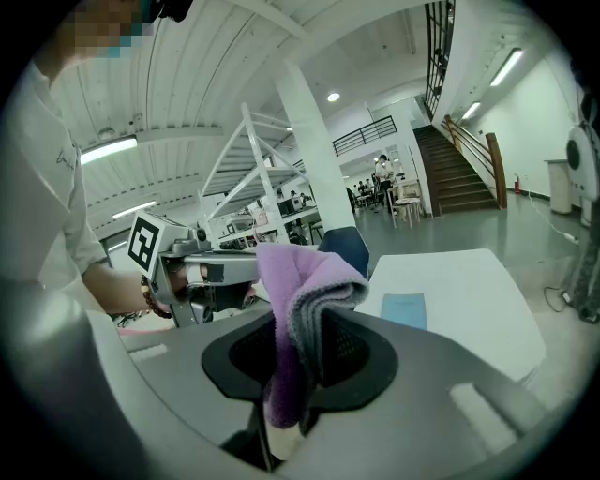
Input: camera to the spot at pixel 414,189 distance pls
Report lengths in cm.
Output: 243.4 cm
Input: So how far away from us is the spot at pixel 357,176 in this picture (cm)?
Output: 573.8 cm
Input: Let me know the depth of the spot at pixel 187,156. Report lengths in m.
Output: 2.278 m
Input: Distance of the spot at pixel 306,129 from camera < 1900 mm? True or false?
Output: True
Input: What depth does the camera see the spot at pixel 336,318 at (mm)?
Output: 78 mm
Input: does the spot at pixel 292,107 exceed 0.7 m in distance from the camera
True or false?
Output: True
